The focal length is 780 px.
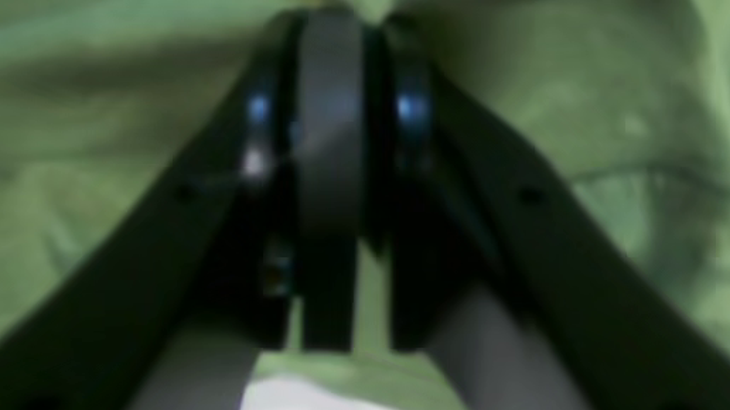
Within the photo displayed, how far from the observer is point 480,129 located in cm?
9.4

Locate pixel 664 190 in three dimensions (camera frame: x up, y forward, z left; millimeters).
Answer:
(3, 142, -54)

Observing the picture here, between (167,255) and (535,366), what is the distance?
0.117 ft

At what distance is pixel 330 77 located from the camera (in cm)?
9.4

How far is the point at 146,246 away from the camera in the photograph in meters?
0.076

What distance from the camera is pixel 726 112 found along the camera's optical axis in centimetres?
13.5

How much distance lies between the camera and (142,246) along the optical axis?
0.251 feet

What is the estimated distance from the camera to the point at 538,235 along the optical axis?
0.078 meters

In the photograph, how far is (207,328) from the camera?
0.077 meters

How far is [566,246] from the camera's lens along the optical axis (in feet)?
0.251

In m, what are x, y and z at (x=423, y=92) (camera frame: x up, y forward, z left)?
(0.014, 0.095, -0.007)

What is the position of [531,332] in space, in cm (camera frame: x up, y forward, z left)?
(-1.1, 7.0, -1.5)

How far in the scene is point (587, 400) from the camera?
2.40 inches
